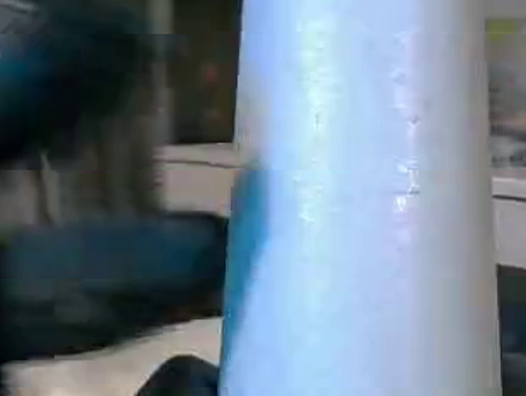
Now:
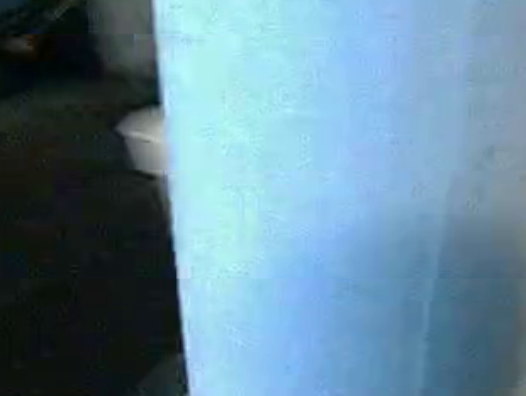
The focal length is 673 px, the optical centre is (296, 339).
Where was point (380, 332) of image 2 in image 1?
out of view
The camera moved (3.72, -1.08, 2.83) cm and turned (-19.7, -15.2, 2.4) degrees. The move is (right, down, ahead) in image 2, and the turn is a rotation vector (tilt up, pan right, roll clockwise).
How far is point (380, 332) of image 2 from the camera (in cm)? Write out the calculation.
Match in image 1: out of view, so can't triangulate
Estimated depth ≈ 5.1 cm
